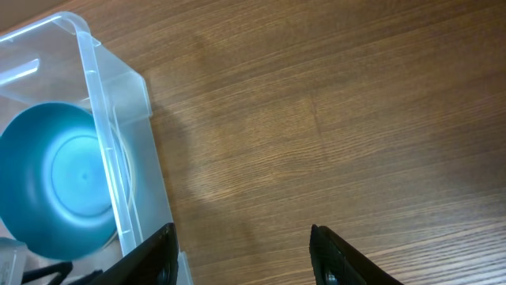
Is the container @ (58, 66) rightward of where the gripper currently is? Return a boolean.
False
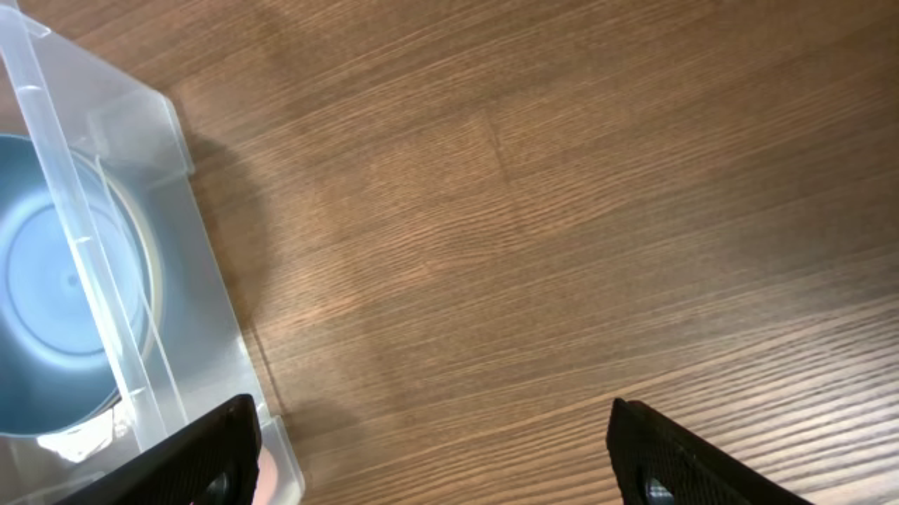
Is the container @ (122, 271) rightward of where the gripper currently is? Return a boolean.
False
